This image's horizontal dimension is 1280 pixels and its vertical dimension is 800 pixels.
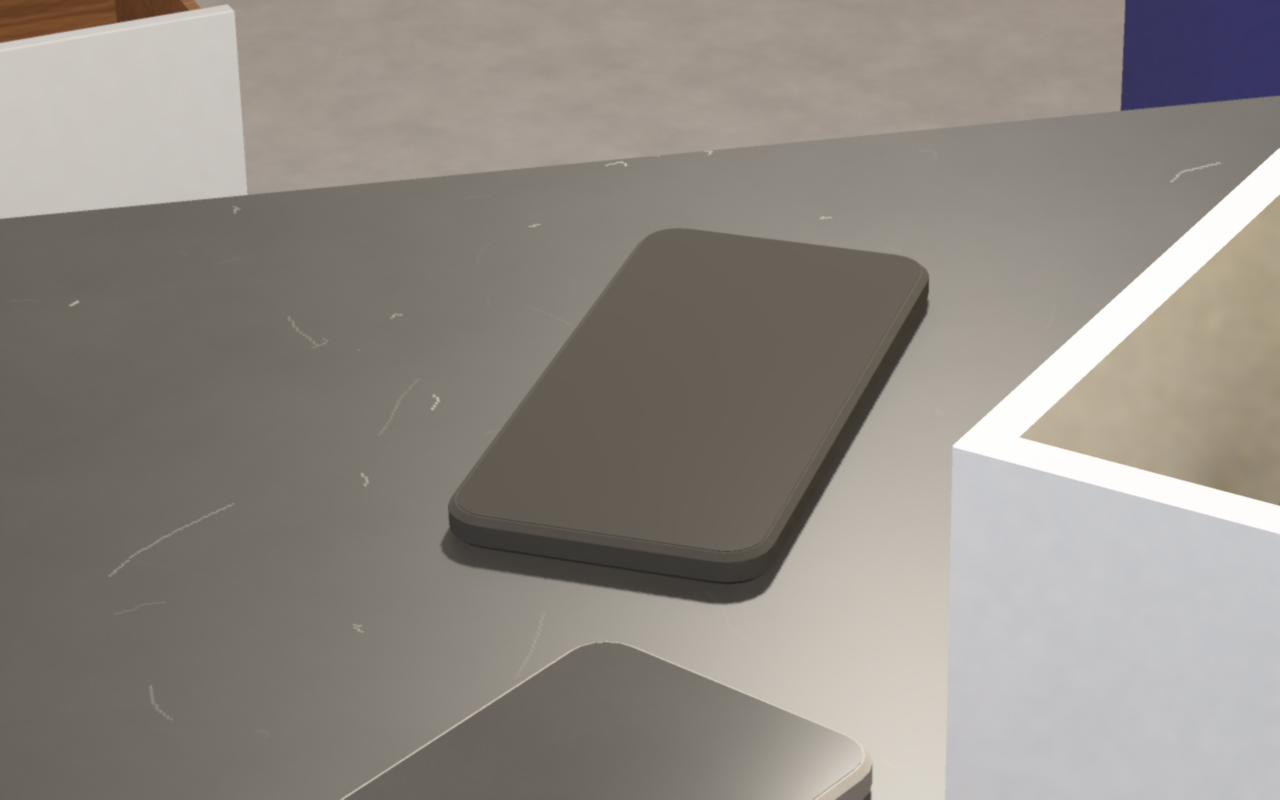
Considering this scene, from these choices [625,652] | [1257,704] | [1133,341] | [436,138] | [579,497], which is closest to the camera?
[1257,704]

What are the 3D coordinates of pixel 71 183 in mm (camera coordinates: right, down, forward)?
(-360, -137, 2550)

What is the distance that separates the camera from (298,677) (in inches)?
33.73

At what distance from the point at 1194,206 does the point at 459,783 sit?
13.11 inches

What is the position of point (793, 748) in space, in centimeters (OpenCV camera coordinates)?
(3.1, 7.1, 81.4)

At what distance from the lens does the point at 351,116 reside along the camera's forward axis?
3.13 meters

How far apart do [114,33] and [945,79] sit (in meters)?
0.87

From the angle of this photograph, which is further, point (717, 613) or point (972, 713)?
point (717, 613)

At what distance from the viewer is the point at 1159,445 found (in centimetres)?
64.3

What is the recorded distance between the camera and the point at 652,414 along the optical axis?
940 millimetres

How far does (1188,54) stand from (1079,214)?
5.244ft

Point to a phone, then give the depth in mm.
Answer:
[693, 407], 943 mm

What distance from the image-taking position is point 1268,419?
0.69m

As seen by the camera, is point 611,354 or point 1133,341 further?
point 611,354

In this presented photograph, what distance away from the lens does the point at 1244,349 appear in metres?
0.67

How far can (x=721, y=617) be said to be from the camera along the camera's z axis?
34.46 inches

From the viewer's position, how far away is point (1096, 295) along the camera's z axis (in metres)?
1.01

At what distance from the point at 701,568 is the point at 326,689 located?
90mm
